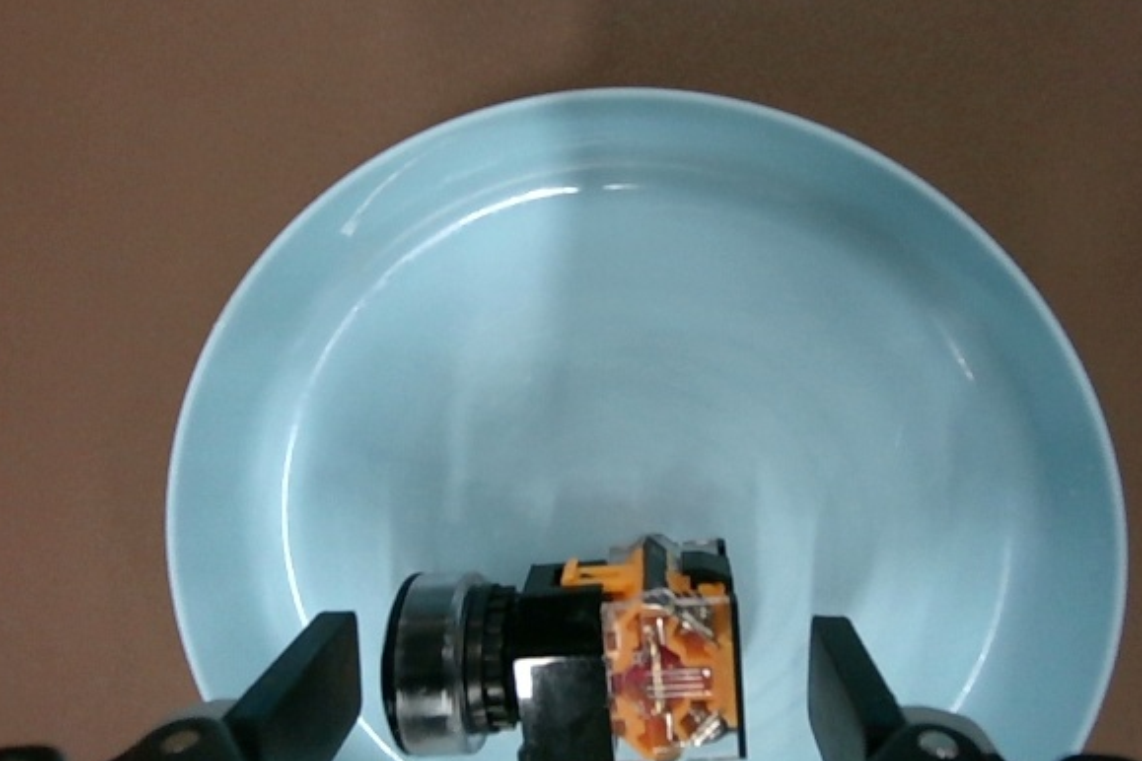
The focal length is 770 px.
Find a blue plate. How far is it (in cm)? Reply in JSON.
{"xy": [582, 322], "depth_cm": 15.5}
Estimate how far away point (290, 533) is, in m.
0.166
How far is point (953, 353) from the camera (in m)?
0.147
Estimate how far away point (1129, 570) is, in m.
0.159
